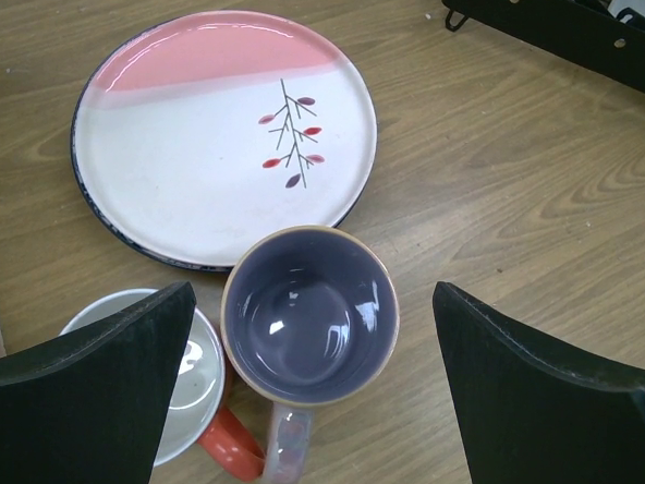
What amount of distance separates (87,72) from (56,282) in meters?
0.178

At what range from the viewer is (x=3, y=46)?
13.96 inches

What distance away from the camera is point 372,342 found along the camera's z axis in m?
0.214

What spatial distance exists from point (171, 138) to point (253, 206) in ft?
0.256

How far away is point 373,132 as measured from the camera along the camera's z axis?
306mm

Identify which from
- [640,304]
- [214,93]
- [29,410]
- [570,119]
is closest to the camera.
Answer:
[29,410]

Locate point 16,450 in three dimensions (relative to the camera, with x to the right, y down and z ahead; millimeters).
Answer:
(-49, 33, 68)

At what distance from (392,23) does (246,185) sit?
0.233m

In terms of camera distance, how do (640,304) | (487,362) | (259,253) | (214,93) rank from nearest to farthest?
(487,362) → (259,253) → (214,93) → (640,304)

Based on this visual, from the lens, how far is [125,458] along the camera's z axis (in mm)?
103

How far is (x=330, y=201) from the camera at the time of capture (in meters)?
0.294

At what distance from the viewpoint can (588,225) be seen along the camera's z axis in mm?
360

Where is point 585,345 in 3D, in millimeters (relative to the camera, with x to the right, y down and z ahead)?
(207, 81, 329)

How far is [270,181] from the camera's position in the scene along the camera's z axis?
29.6 cm

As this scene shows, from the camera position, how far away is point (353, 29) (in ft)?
1.295

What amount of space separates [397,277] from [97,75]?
0.869 ft

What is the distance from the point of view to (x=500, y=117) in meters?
0.382

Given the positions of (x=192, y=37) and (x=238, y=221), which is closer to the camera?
(x=238, y=221)

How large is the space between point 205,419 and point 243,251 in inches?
4.23

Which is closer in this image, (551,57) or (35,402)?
(35,402)

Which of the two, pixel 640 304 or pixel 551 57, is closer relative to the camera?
pixel 640 304

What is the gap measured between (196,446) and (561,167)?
371 mm

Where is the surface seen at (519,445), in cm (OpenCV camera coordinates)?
(3.9, 4.0, 8.3)
